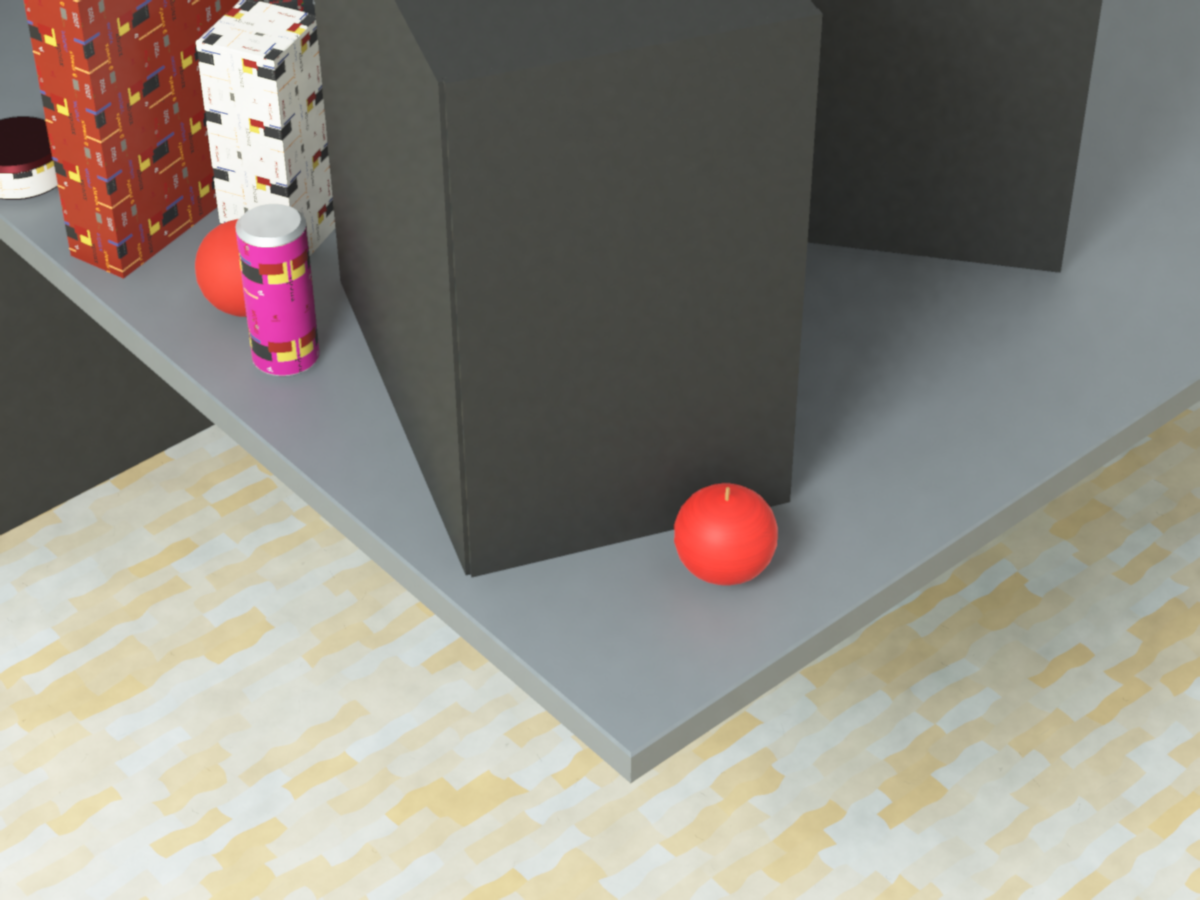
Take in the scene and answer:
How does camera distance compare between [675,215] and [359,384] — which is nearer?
[675,215]

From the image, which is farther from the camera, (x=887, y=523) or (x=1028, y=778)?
(x=1028, y=778)

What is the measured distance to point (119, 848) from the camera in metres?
2.35

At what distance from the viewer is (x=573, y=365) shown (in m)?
1.63

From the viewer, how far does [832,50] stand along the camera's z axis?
1894 millimetres

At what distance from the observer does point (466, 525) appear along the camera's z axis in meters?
1.69

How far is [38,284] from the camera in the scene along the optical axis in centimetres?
253.4

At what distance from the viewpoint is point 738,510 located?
1.68 meters

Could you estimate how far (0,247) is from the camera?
2.48 meters

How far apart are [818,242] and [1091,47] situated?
291 millimetres

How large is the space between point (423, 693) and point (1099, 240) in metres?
0.88

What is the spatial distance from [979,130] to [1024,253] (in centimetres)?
12.4

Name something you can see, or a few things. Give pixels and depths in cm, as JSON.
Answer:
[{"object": "box", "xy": [267, 114], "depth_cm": 189.8}]

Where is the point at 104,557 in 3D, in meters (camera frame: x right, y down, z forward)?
(-0.544, 0.118, 2.654)

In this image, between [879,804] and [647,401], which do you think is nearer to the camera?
[647,401]

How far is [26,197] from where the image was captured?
2.07 m

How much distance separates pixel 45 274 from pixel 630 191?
0.69 meters

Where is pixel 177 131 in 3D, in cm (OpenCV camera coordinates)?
(-34.5, -26.0, 197.7)
